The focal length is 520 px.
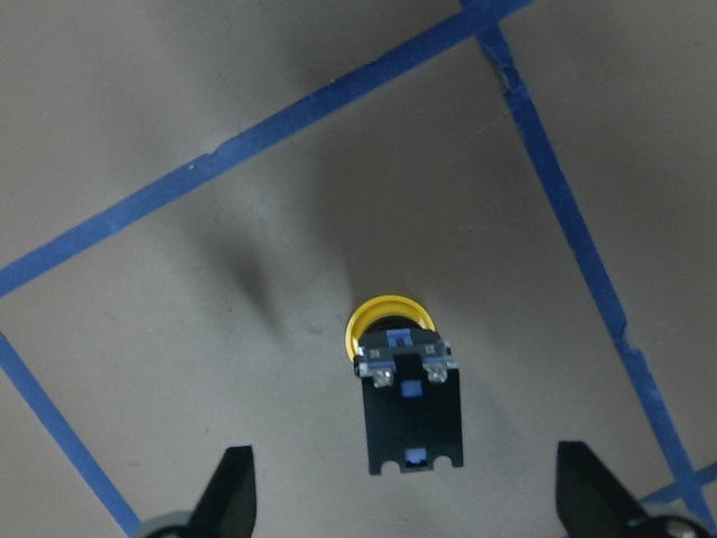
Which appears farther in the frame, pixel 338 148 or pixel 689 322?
pixel 689 322

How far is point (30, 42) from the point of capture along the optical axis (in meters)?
0.194

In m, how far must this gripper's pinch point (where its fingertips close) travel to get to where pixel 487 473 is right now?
0.101

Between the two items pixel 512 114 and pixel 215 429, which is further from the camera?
pixel 215 429

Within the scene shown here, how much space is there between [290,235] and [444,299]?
0.231ft

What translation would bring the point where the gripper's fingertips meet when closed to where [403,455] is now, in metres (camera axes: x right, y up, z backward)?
(0.000, 0.001, 0.002)

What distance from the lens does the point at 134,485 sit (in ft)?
0.774

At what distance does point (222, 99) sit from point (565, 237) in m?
0.150

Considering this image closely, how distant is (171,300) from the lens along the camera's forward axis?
0.218 meters

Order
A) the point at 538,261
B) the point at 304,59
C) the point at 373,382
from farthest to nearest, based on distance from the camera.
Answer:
1. the point at 538,261
2. the point at 304,59
3. the point at 373,382

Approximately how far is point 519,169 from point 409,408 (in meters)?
0.112

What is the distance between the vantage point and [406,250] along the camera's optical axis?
0.714 ft

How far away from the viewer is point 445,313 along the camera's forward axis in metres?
0.224

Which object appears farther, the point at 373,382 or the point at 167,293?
the point at 167,293

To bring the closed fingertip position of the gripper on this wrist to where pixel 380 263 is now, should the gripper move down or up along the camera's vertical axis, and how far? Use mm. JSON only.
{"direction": "up", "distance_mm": 60}

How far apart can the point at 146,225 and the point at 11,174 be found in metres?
0.055

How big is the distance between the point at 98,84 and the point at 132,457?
159mm

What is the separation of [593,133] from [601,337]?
0.088 m

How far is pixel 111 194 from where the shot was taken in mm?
208

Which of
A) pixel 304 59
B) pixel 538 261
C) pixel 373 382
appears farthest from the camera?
pixel 538 261

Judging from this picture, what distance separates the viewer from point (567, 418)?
23.8cm

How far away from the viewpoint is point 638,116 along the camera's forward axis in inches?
8.28

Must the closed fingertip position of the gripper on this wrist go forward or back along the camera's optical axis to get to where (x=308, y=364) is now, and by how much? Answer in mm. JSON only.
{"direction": "forward", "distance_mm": 67}

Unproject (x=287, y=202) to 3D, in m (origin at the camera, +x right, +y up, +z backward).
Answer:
(-0.030, 0.028, -0.211)

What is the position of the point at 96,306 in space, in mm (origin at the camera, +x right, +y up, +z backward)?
(-111, -15, -217)

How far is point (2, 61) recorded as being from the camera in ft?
0.641

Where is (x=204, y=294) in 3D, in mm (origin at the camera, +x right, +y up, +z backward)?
(-66, -10, -218)
